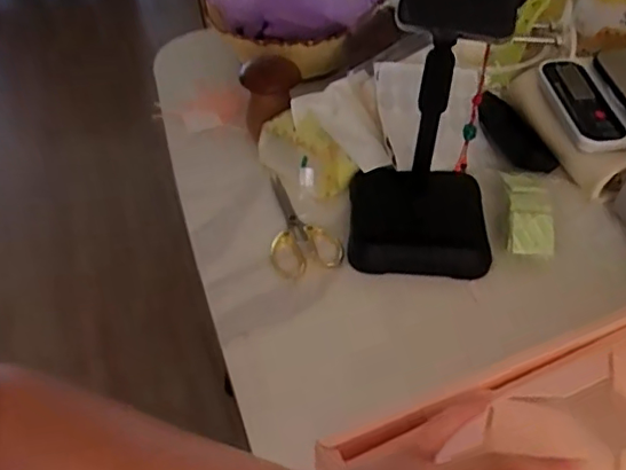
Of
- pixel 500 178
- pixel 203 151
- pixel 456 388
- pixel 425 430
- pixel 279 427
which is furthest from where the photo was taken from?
pixel 203 151

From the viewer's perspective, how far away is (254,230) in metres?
0.589

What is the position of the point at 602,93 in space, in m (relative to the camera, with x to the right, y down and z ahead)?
(0.284, -0.139, 0.630)

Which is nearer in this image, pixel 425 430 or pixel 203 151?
pixel 425 430

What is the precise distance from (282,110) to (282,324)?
22.9 cm

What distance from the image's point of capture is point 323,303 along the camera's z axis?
0.529 m

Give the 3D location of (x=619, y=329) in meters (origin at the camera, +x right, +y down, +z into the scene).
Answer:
(0.213, 0.066, 0.446)

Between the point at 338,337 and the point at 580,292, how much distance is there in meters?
0.204

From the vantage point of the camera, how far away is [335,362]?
53.2cm

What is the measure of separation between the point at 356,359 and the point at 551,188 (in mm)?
235

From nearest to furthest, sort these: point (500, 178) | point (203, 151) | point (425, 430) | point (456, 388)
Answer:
point (425, 430), point (456, 388), point (500, 178), point (203, 151)

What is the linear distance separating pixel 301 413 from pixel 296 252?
0.457 feet

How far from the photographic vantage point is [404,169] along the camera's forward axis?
595 millimetres

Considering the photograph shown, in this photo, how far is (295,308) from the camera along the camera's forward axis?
20.65 inches

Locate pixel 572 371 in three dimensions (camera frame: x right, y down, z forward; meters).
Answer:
(0.168, 0.089, 0.413)

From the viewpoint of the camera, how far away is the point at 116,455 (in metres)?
0.347

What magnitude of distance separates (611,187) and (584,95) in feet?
0.358

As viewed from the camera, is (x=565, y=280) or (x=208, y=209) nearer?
(x=565, y=280)

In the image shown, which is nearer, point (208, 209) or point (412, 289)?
point (412, 289)

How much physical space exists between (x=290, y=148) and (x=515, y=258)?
0.760ft

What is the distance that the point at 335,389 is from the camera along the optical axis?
53.4 centimetres

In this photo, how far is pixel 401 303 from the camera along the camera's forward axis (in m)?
0.540

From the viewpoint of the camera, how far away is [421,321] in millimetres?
539
